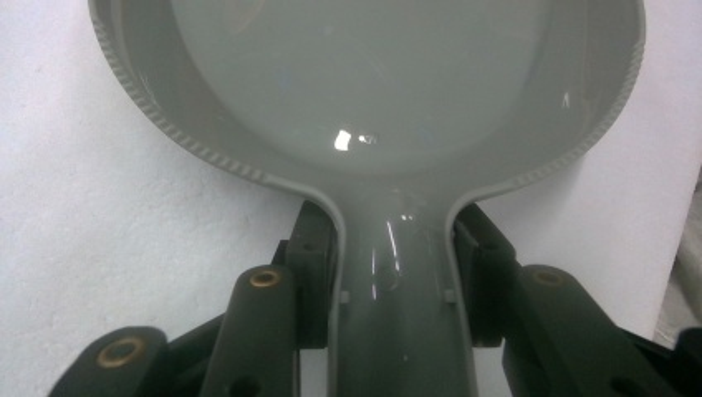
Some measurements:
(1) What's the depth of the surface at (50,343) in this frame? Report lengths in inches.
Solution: About 5 in.
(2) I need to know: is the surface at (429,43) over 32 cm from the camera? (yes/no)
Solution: No.
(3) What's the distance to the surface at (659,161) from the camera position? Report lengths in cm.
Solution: About 17 cm.
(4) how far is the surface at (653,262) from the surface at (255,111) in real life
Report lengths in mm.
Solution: About 175 mm.
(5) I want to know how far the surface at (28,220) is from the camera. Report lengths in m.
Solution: About 0.13 m.
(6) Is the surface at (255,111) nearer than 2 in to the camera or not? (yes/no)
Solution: No.
